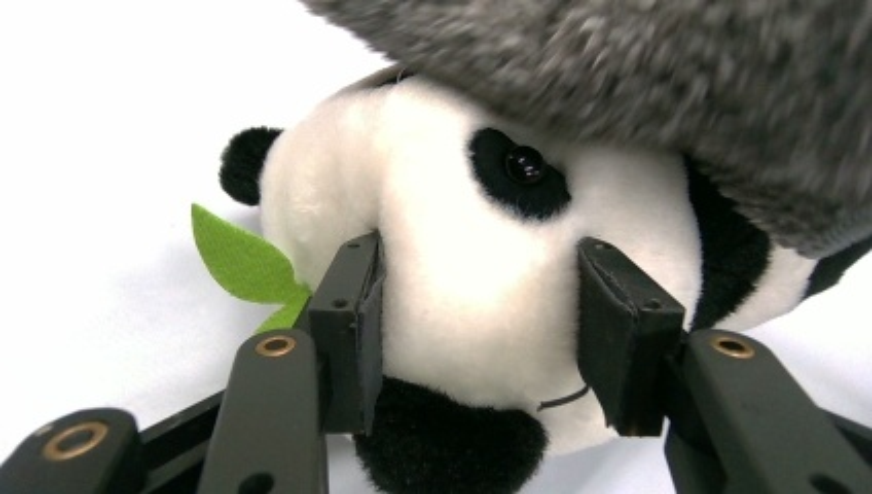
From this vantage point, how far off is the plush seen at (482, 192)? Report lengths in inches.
About 3.8 in

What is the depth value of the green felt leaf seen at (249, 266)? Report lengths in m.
About 0.122 m

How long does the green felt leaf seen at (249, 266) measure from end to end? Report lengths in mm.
About 31 mm

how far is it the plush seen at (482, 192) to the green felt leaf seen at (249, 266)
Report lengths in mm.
About 68 mm

